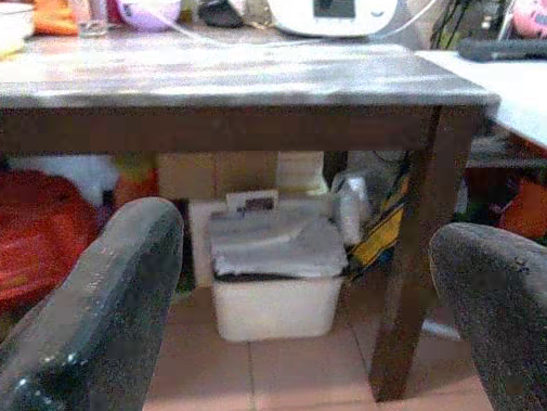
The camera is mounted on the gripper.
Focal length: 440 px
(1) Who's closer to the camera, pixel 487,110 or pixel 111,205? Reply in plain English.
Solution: Between pixel 111,205 and pixel 487,110, the nearer to the camera turns out to be pixel 487,110.
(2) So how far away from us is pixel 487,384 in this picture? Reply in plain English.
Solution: The estimated depth of pixel 487,384 from the camera is 0.082 metres.
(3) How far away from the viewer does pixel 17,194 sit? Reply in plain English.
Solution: The distance from the camera to pixel 17,194 comes out to 0.844 metres.
